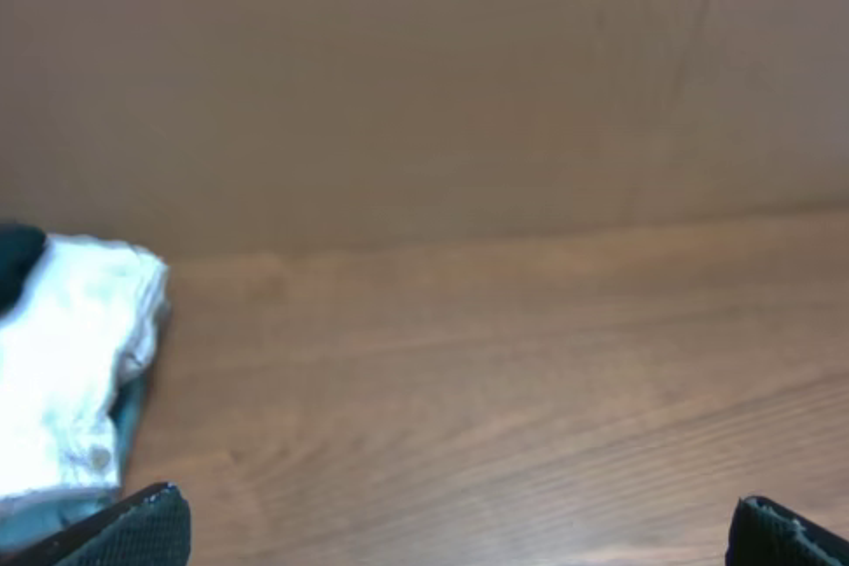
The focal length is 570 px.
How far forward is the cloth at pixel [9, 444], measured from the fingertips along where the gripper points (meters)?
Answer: Approx. 0.193 m.
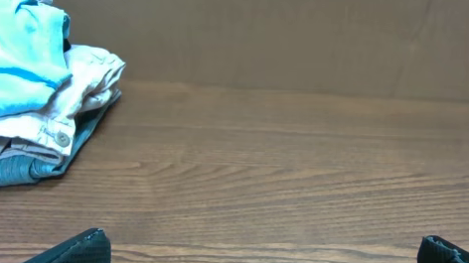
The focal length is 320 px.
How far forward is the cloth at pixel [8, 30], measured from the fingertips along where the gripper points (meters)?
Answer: Approx. 0.262 m.
